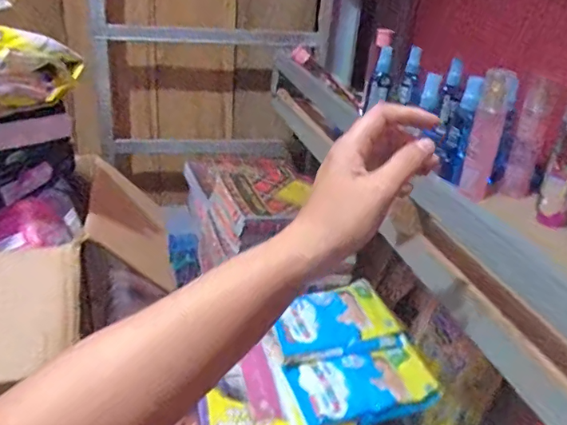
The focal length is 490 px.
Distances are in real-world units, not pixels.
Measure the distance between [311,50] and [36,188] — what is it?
754 mm

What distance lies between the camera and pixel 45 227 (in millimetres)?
548

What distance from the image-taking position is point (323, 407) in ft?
2.294

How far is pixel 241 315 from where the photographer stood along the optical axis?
0.307 metres

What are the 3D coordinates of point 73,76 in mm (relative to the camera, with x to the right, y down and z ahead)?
(-224, -145, 523)

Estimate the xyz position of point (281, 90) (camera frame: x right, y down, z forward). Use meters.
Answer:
(-0.004, -0.254, 1.024)

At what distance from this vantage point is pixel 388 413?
0.722 meters

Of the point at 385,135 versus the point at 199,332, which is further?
the point at 385,135

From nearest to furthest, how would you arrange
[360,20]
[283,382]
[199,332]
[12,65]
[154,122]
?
[199,332] < [12,65] < [283,382] < [360,20] < [154,122]

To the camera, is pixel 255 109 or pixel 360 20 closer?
pixel 360 20

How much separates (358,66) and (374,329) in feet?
1.846

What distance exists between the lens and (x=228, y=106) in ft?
3.868

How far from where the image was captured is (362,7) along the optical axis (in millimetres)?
1022

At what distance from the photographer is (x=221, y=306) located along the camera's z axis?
0.996ft

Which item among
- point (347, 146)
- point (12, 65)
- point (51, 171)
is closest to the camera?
point (347, 146)

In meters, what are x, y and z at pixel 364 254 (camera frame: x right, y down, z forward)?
(0.149, 0.077, 0.906)

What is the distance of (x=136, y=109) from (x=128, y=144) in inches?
3.26

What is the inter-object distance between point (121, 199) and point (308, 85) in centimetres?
37.0

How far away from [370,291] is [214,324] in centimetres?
60.0

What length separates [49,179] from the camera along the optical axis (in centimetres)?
64.0

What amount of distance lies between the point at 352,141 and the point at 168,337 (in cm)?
17.8

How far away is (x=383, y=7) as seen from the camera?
0.986m

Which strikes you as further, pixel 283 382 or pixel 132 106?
pixel 132 106
